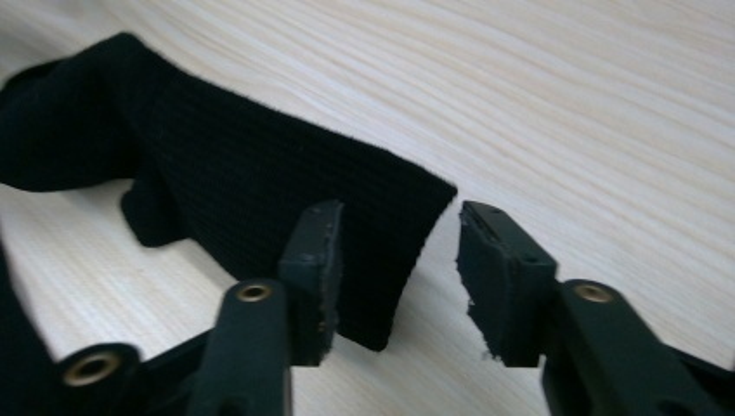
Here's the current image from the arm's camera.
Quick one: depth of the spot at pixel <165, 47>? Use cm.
About 21.3 cm.
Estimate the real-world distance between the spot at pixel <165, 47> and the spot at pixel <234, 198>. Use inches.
About 5.8 in.
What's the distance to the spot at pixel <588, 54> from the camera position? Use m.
About 0.191 m.
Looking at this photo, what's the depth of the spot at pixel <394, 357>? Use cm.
About 13.6 cm.
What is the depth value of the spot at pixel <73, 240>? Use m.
About 0.165 m.
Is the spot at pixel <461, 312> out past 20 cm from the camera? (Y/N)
N.
